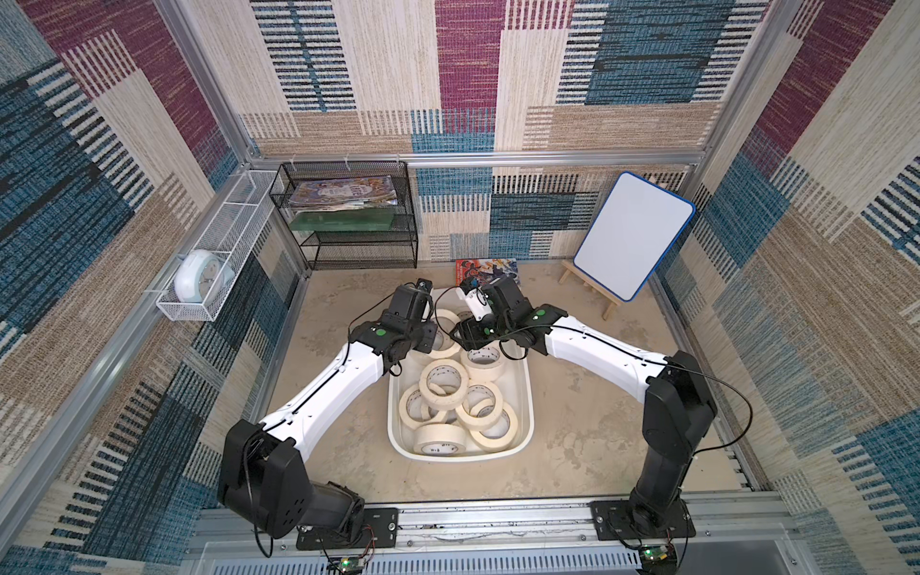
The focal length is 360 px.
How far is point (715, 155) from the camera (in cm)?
95.7
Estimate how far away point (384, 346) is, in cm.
56.8
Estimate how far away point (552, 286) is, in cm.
116.6
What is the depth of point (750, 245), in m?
0.848
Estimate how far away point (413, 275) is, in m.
1.212
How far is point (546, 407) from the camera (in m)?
0.925
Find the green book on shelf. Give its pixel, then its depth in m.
(366, 219), 1.029 m
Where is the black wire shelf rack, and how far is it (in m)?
(362, 211), 0.831 m
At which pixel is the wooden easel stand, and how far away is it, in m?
(580, 276), 1.092 m
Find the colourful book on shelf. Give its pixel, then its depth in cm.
(369, 191), 87.2 cm
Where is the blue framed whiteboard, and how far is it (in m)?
(637, 220), 0.877 m
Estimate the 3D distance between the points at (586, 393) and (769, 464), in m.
0.406
